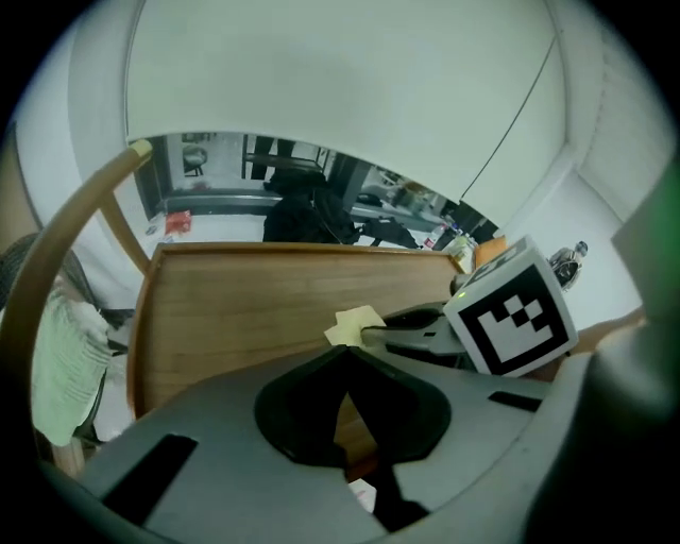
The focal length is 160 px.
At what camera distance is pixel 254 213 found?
0.666 meters

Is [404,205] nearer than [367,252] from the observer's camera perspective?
No

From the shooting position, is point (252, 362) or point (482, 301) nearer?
point (482, 301)

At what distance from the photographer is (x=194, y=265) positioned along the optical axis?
6.52 inches

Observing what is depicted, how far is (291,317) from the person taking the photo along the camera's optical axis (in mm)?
184

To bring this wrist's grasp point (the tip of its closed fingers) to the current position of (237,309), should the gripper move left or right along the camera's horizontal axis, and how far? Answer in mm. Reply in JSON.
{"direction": "left", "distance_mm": 129}

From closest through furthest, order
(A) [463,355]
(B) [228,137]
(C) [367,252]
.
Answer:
1. (A) [463,355]
2. (C) [367,252]
3. (B) [228,137]

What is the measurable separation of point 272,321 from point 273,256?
9.5cm

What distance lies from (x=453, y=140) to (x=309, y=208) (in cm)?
79.2

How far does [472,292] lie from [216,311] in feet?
0.759

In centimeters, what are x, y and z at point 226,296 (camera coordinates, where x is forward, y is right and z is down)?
(16.5, -13.8, 3.3)

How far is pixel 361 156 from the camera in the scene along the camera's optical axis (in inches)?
21.83

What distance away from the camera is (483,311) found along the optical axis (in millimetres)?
71

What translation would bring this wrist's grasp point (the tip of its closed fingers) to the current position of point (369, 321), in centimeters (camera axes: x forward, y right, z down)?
(8.3, 2.5, 1.1)

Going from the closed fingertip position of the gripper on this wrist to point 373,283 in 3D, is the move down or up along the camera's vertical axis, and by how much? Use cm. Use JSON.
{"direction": "up", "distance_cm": 3.1}

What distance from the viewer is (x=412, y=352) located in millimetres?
126

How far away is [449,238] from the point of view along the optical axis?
39.68 inches

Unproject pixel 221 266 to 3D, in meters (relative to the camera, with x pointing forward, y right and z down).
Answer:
(0.181, -0.159, -0.005)

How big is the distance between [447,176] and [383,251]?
858 mm

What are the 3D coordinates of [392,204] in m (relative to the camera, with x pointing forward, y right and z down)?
(1.392, 0.461, -0.605)

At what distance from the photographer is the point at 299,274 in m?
0.221

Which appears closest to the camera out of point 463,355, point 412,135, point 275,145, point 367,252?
point 463,355

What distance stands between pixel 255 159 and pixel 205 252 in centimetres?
137.1

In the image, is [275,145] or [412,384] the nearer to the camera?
[412,384]

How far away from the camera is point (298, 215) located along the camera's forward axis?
592 mm

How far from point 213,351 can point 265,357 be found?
0.183ft

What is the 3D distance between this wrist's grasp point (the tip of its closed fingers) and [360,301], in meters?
0.126
